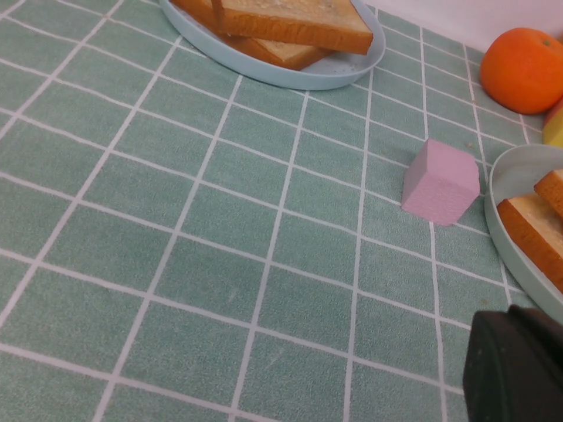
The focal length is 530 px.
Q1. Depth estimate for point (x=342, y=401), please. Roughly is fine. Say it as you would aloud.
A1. Nine inches.

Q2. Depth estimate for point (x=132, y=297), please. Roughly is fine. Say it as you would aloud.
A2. Nine inches.

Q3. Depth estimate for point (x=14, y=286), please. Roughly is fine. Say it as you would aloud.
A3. Nine inches.

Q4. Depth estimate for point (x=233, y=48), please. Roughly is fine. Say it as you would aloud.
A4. Fourteen inches.

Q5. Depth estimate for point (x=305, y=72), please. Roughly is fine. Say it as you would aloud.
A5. Sixteen inches.

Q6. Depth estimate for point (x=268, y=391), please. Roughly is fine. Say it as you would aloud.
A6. Nine inches.

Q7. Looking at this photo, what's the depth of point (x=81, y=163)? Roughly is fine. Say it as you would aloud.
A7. Eleven inches.

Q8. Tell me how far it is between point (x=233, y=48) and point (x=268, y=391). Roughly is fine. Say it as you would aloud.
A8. Nine inches.

